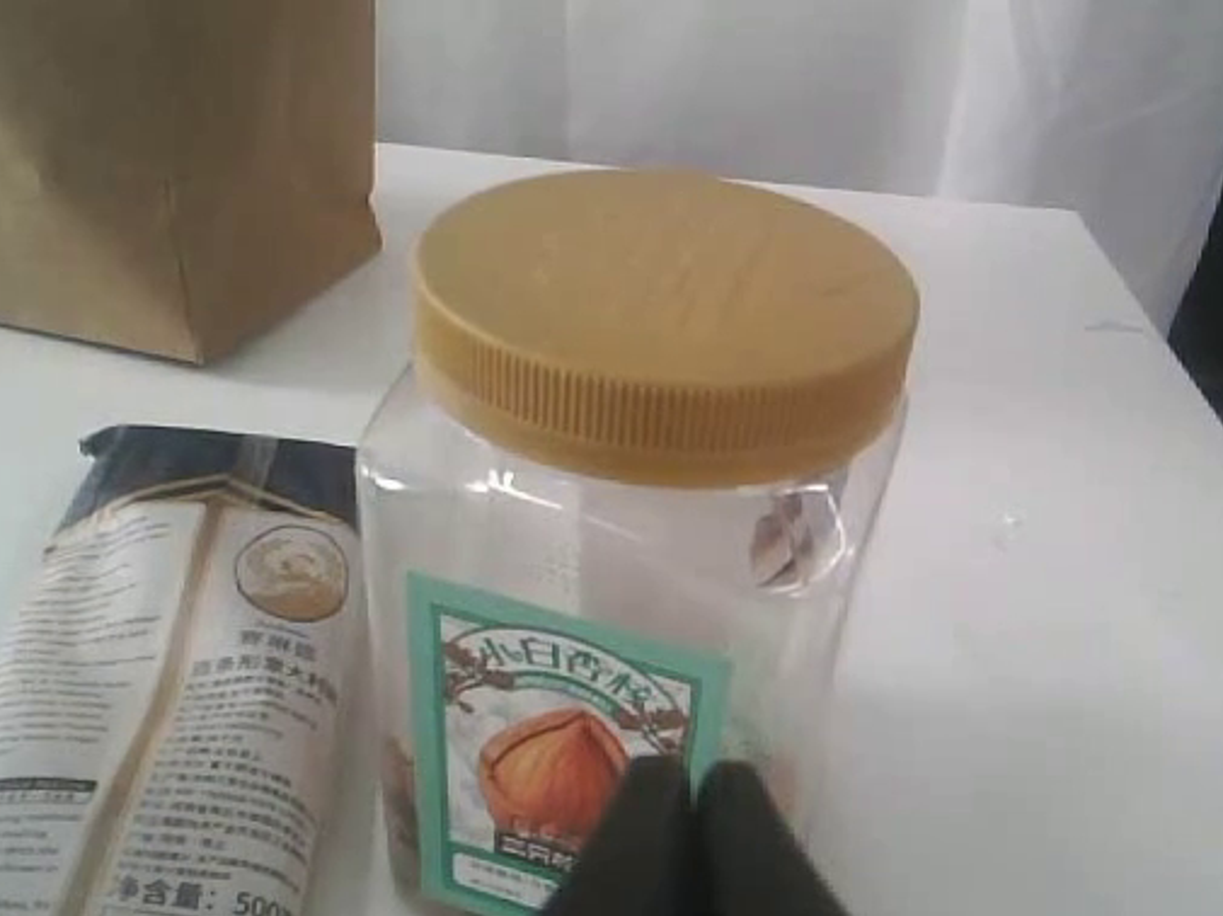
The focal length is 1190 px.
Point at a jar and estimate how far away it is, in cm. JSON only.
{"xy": [652, 485], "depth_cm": 18.1}
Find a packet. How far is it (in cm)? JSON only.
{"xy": [168, 754], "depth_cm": 27.9}
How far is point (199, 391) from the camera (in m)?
0.464
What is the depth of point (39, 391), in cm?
45.2
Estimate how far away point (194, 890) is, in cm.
25.2
